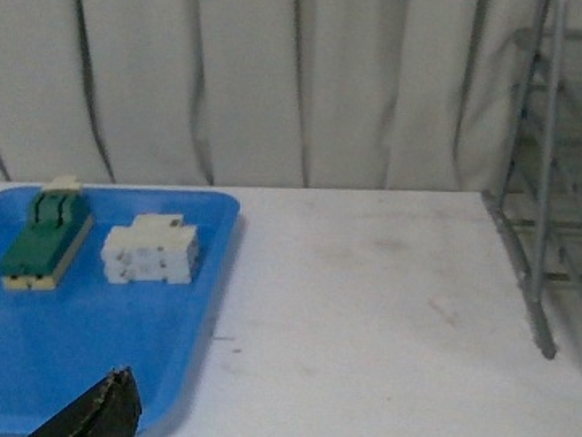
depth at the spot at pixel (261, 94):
694 millimeters
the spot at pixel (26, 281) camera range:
580 millimeters
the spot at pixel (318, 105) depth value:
695 millimeters
